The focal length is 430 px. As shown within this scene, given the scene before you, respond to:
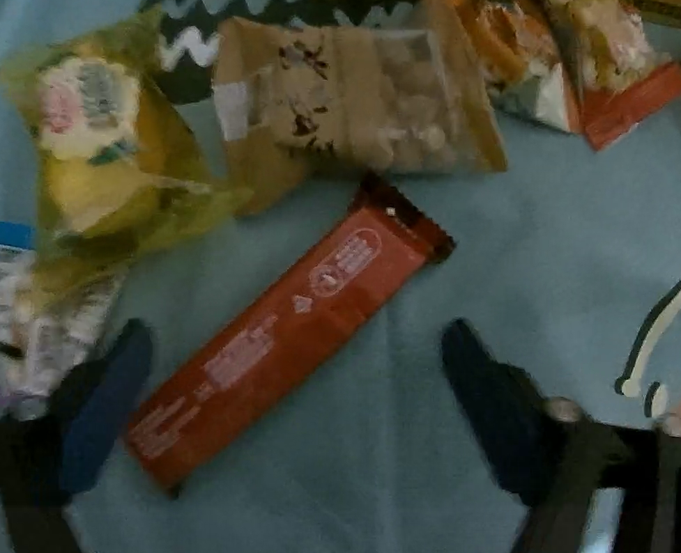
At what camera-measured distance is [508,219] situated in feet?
0.454

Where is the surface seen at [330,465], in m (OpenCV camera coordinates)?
(-0.002, 0.062, 0.131)

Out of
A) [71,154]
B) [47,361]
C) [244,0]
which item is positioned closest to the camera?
[71,154]

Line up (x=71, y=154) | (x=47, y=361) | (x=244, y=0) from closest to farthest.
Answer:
(x=71, y=154) < (x=47, y=361) < (x=244, y=0)

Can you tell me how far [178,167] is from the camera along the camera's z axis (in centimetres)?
11.5

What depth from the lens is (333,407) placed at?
0.134m

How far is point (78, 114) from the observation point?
9.9 centimetres

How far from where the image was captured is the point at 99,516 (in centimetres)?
12.6

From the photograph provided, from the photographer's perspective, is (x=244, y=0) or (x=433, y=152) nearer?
(x=433, y=152)

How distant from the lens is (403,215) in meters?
0.128

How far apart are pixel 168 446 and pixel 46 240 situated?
73 mm

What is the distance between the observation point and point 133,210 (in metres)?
0.110

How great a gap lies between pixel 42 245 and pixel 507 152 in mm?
156

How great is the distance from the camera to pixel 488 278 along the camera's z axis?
13.7 cm

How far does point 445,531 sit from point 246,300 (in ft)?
0.352

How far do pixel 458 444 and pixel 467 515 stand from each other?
0.028m

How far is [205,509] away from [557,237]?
15.3cm

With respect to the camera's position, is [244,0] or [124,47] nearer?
[124,47]

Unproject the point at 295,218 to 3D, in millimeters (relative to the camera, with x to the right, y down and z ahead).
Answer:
(-14, -19, 139)

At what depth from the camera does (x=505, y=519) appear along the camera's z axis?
5.07 inches

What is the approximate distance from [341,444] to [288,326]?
44 mm

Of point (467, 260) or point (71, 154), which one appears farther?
point (467, 260)

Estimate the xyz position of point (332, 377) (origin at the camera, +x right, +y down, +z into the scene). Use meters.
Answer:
(-0.002, 0.032, 0.135)
